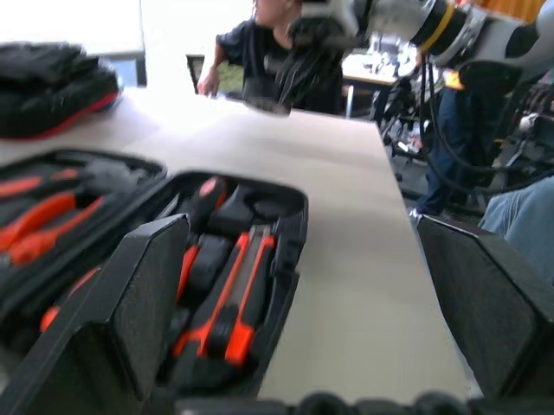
Measured in 3D, the distance from the surface at (x=202, y=193) to the surface at (x=259, y=285) is 12.3 cm.
The distance between the lens and the surface at (x=59, y=301) is 19.1 cm.
In this image, the depth of the surface at (x=191, y=265) is roughly 23.2 cm.
